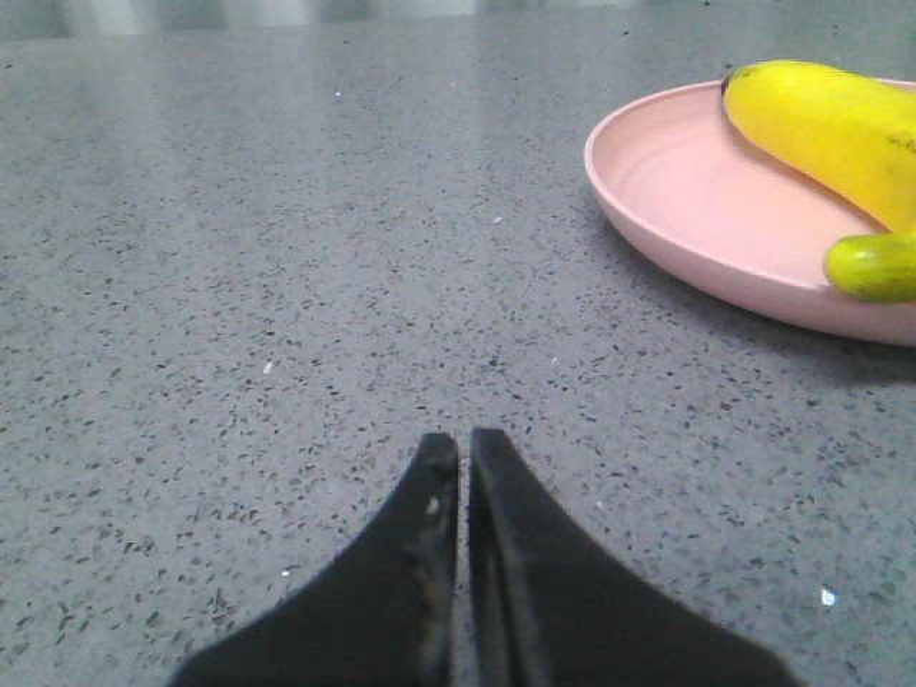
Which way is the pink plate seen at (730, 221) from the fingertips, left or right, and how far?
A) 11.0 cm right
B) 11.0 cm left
A)
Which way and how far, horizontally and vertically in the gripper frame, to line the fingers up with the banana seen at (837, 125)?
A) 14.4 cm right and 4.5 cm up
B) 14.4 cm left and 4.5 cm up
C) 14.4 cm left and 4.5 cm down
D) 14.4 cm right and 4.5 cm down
A)
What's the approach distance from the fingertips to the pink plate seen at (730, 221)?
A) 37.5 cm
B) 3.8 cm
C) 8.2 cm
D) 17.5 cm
D)
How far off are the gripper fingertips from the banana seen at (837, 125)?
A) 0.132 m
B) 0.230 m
B)
